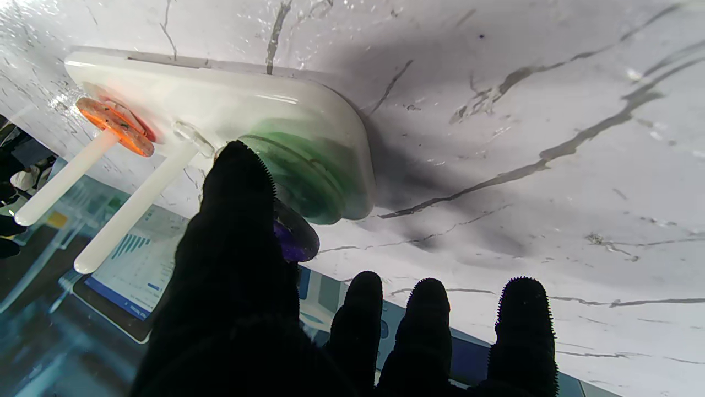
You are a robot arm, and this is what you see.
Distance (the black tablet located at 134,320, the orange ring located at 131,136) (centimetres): 59.3
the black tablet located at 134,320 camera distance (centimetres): 61.8
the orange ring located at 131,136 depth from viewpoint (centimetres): 18.6
